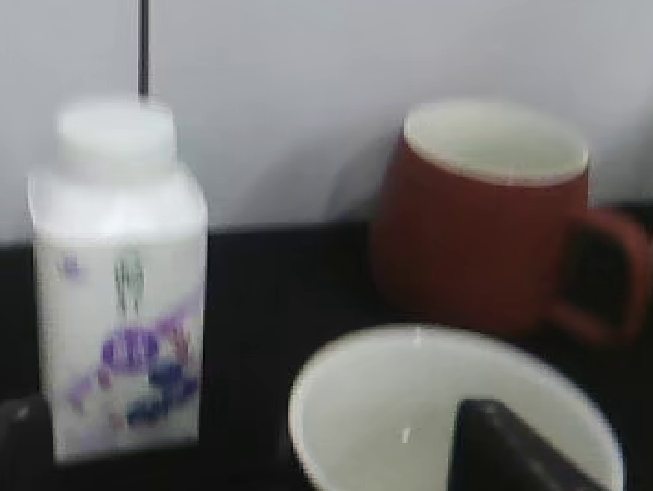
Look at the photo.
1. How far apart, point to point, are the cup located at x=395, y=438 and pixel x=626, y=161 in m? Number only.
0.32
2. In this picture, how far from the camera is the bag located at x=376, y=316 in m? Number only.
Bag not visible
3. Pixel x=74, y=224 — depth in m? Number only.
0.27
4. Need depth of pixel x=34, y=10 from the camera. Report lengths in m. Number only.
0.37
